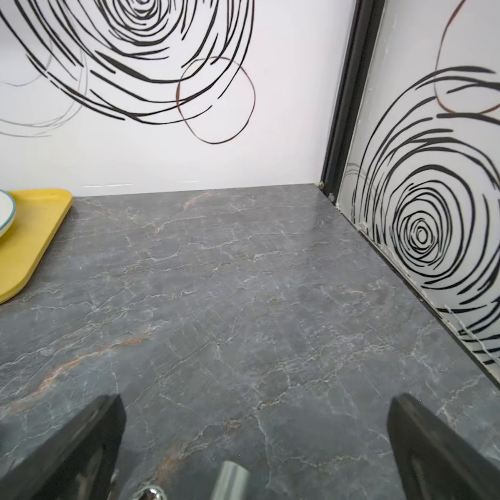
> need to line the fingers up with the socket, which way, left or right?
left
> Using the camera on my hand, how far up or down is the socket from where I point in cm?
down 8.8
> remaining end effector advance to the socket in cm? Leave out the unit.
2.3
